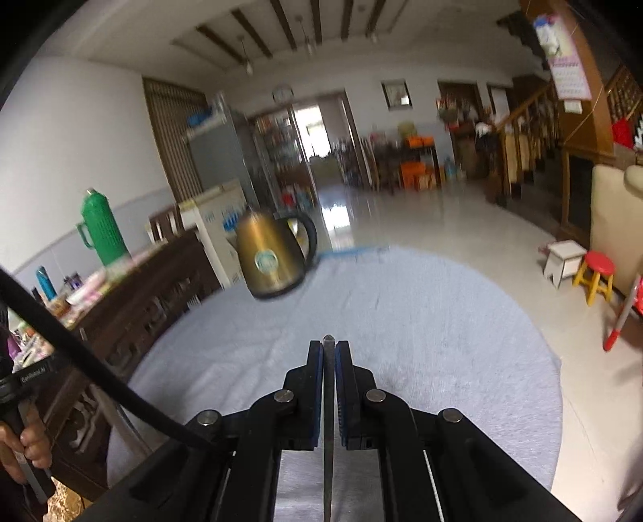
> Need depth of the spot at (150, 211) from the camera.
Roughly 169.0 cm.
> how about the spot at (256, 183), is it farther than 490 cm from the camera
No.
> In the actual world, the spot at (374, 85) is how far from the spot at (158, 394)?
Roughly 474.2 cm.
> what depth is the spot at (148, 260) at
Roughly 60.1 cm.
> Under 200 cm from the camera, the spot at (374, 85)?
No.
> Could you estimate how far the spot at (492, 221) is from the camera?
Roughly 202.7 cm.
